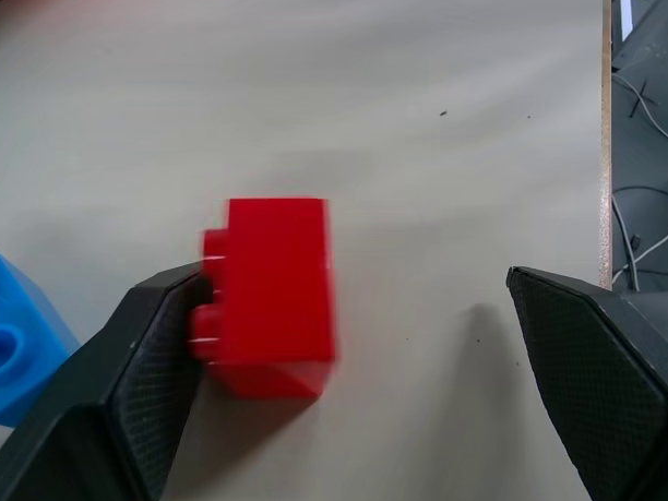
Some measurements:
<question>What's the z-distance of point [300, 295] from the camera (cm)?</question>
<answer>7.9</answer>
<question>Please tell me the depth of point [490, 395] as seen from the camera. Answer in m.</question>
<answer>0.101</answer>
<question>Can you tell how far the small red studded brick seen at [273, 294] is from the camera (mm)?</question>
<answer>78</answer>
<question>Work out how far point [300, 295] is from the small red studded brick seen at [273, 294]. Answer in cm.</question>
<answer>0.5</answer>
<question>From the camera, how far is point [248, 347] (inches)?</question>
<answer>2.8</answer>
